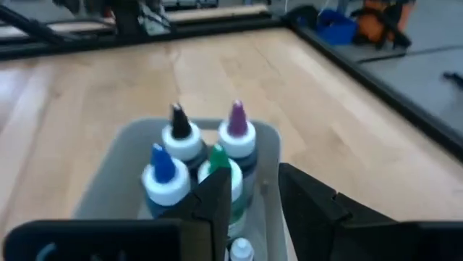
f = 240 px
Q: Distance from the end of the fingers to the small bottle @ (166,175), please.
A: 2.4 in
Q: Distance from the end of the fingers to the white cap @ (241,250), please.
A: 4.0 in
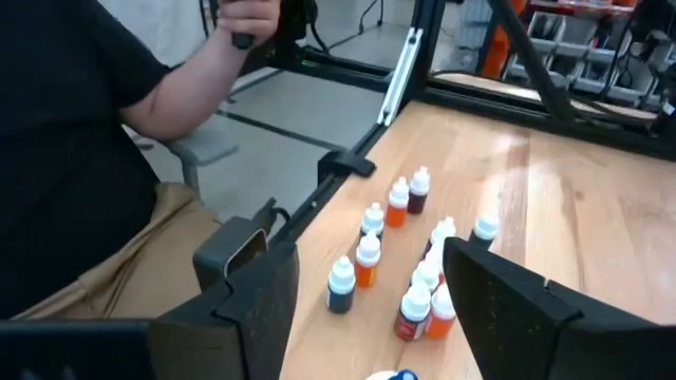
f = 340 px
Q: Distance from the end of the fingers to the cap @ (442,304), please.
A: 5.1 in
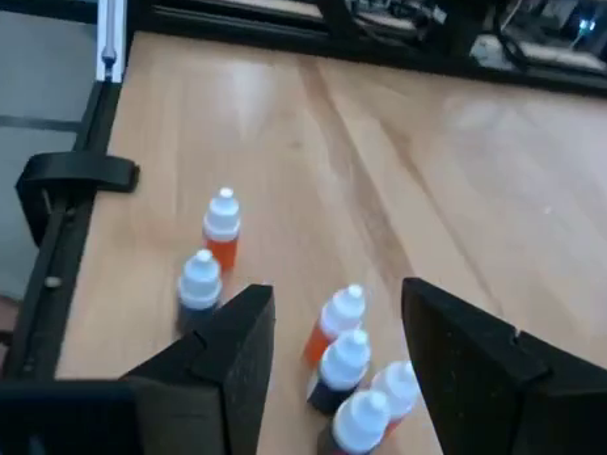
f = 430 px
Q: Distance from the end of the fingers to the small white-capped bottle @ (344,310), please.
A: 2.7 in
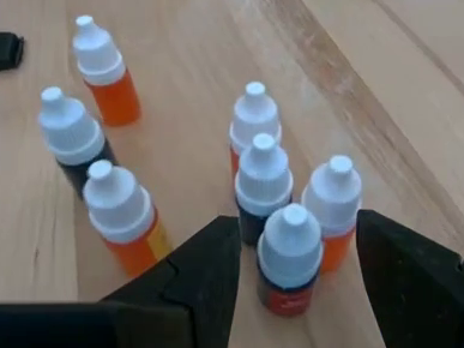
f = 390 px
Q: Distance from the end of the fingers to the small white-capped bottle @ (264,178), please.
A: 0.6 in
